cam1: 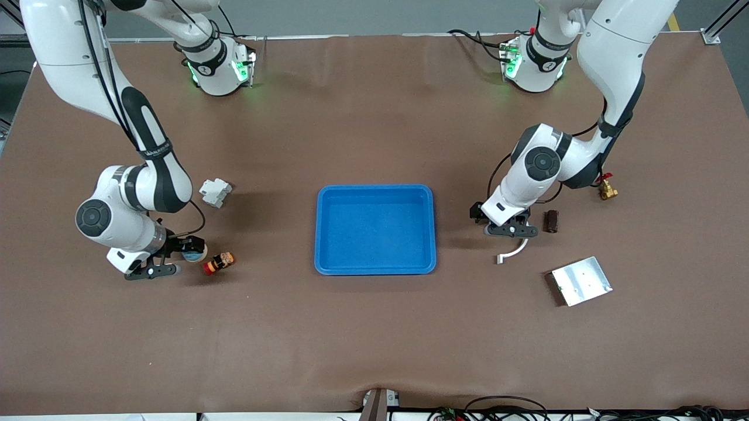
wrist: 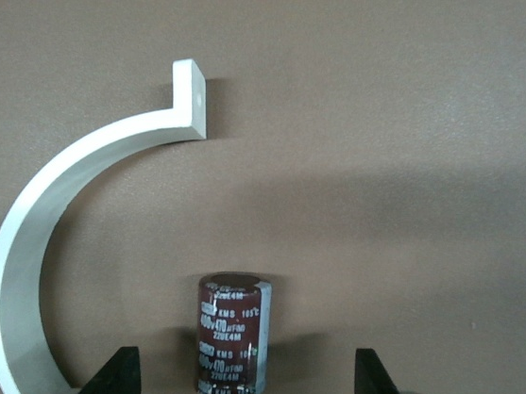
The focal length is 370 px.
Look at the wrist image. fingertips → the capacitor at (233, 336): 3.2 cm
